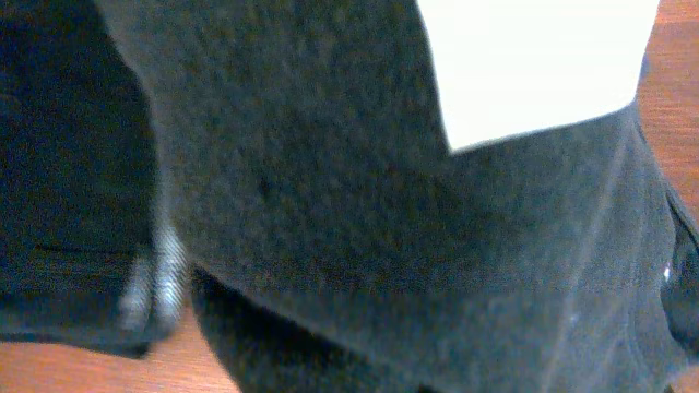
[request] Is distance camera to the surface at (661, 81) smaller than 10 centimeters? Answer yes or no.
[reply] No
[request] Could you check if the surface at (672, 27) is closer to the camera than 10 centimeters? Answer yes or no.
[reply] No
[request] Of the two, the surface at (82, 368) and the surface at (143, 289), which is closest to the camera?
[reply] The surface at (143, 289)
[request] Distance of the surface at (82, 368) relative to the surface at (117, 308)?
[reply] 8.1 centimeters
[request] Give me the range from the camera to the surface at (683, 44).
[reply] 19.9 centimeters
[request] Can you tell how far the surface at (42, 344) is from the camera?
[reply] 22.3 centimeters
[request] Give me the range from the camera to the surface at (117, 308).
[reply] 17.4 centimeters
